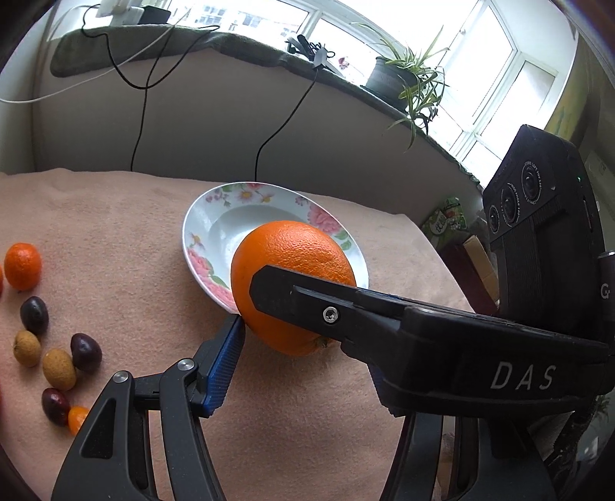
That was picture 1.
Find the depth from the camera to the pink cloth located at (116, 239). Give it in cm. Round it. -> Somewhere near 16 centimetres.
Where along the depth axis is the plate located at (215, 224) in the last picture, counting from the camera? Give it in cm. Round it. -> 21 centimetres, roughly.
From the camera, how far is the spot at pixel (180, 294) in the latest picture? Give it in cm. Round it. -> 16 centimetres from the camera.
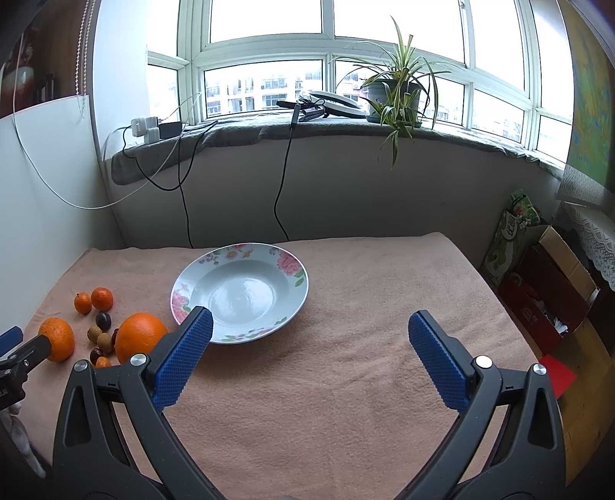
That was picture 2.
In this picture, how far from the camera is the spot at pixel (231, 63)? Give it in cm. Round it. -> The spot at pixel (231, 63) sits about 91 centimetres away.
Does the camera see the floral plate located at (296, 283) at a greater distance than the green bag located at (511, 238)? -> no
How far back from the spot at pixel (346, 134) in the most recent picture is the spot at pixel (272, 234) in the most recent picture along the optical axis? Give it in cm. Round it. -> Approximately 10 centimetres.
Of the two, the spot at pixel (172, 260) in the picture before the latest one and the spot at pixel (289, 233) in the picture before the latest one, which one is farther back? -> It would be the spot at pixel (172, 260) in the picture before the latest one.
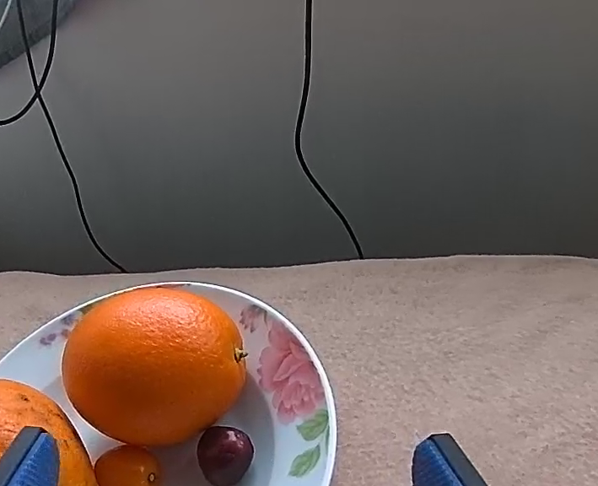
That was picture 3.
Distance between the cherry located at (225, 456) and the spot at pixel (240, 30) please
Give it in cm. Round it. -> Around 28 centimetres, point to point.
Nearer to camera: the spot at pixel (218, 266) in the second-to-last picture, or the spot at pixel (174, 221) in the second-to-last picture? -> It looks like the spot at pixel (218, 266) in the second-to-last picture is nearer.
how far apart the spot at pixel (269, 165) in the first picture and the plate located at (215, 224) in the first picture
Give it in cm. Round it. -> I'd say 27 centimetres.
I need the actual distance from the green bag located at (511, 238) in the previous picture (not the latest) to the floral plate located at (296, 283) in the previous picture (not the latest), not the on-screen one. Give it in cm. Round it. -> Looks like 69 centimetres.
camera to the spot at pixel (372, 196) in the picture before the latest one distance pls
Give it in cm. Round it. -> Its depth is about 53 centimetres.
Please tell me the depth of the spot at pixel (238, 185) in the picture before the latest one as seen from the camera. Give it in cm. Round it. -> 48 centimetres, roughly.
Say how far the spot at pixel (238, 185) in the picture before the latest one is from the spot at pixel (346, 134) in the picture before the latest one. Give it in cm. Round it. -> I'd say 25 centimetres.
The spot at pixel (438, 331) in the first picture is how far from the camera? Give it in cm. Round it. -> The spot at pixel (438, 331) in the first picture sits about 4 centimetres away.
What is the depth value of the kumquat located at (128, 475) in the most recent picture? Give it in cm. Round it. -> I'd estimate 18 centimetres.
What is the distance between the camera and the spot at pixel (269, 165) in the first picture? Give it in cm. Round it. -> The depth is 43 centimetres.
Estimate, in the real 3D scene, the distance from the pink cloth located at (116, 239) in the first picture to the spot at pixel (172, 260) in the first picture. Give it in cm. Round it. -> I get 6 centimetres.
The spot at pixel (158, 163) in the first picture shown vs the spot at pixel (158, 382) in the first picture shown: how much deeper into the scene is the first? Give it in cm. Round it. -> Approximately 28 centimetres.
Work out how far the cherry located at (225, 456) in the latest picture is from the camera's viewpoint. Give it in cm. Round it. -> 18 centimetres from the camera.
